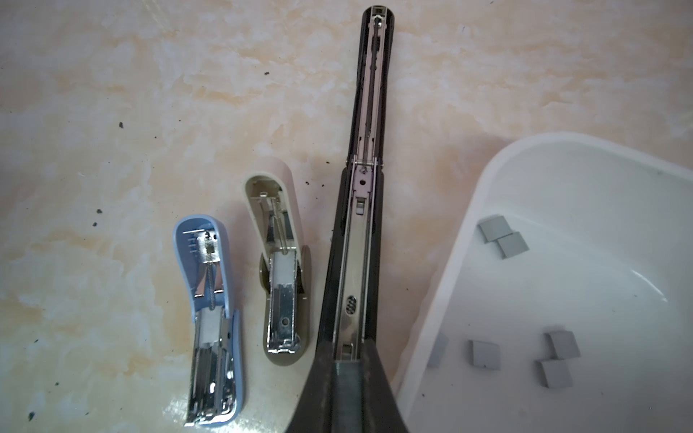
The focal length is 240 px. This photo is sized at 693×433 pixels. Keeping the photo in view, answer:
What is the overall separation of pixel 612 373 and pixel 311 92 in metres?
0.275

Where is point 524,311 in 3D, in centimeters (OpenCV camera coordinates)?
(11.4, 5.6, 15.4)

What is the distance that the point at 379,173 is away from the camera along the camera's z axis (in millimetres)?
158

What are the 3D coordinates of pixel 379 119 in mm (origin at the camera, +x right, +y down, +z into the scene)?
(25, -65, 172)

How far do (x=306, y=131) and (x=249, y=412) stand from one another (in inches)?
7.28

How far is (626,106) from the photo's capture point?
202 mm

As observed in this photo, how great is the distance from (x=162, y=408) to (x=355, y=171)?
178mm

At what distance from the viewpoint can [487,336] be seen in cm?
15.1

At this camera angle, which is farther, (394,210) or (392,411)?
(394,210)

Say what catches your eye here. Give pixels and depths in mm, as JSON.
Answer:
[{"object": "blue stapler", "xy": [210, 300], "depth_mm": 145}, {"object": "beige stapler", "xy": [282, 300], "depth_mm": 142}, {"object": "white tray", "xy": [562, 139], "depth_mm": 116}, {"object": "long black stapler", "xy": [365, 240], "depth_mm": 144}]

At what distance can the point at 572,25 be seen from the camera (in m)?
0.232

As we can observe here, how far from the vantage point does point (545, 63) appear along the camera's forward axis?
218mm

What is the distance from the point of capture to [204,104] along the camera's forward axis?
213 millimetres

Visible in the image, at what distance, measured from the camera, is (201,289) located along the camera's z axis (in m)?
0.145

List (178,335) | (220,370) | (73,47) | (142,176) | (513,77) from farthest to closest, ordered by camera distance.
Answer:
(73,47) → (513,77) → (142,176) → (178,335) → (220,370)

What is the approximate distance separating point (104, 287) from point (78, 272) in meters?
0.024

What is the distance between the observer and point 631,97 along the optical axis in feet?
0.670

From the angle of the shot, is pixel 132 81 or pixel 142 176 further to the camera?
pixel 132 81
